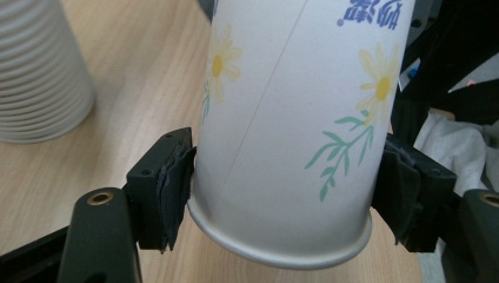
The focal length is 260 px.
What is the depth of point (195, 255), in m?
0.158
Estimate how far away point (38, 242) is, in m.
0.060
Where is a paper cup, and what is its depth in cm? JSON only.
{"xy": [305, 56], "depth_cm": 6.2}
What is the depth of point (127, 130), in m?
0.185
